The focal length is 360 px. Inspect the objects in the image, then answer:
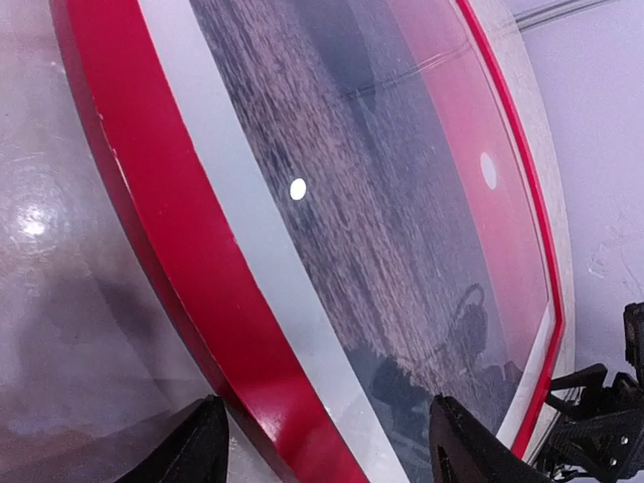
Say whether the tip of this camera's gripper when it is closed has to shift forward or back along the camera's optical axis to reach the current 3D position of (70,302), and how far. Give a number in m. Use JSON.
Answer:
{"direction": "back", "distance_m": 0.020}

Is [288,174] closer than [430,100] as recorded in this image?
Yes

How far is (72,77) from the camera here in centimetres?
7.5

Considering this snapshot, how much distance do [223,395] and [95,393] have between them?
3.8 cm

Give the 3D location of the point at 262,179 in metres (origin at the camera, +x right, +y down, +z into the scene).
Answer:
(-0.020, -0.020, 0.114)

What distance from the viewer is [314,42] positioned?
0.14 m

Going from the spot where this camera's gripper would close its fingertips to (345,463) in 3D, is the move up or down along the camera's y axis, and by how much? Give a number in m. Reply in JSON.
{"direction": "down", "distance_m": 0.035}

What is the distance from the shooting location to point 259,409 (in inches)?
3.83

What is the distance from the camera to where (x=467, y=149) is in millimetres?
225

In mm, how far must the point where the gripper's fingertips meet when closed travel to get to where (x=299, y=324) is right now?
33

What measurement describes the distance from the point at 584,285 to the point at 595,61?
440 mm

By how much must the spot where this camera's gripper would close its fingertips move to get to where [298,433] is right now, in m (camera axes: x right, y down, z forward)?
(-0.009, 0.012, 0.012)

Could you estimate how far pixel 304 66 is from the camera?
133mm

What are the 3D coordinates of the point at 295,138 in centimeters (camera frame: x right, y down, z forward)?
(-1.0, -3.8, 12.5)

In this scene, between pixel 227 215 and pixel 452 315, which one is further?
pixel 452 315

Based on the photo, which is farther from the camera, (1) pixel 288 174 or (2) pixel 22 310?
(1) pixel 288 174

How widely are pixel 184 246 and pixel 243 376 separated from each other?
0.133 ft

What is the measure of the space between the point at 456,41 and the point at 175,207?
0.897 feet

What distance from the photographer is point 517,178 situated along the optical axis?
0.30 meters

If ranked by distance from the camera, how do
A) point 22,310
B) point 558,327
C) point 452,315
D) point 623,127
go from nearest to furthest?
1. point 22,310
2. point 452,315
3. point 558,327
4. point 623,127

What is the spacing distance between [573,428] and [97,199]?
1.063 ft

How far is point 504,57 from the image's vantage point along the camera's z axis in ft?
1.25

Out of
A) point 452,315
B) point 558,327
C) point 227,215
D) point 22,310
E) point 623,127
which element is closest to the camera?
point 22,310

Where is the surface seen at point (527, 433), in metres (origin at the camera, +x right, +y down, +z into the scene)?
(0.189, 0.176, 0.258)

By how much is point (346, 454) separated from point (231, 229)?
0.09 m

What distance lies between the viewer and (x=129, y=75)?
8.1 centimetres

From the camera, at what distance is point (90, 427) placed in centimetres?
7.1
